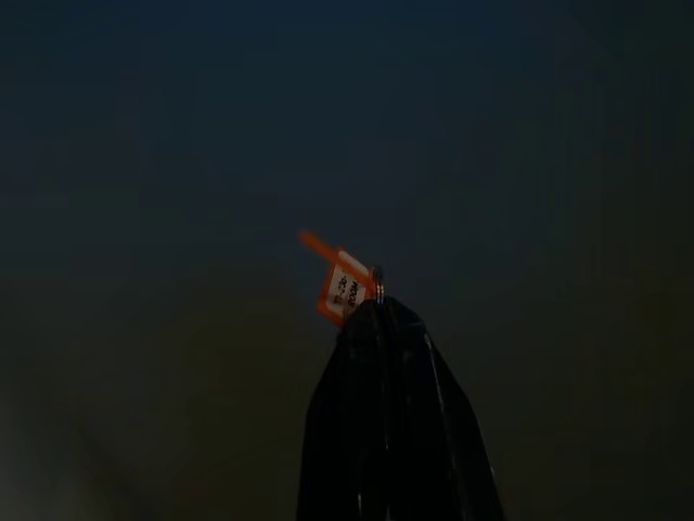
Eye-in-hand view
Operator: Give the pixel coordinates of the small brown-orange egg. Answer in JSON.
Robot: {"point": null}
Operator: Where in the image do you see the orange tag, and how far from the camera (in inches)? Answer in JSON.
Robot: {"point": [342, 289], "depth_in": 5.0}
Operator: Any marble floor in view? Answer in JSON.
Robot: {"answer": false}
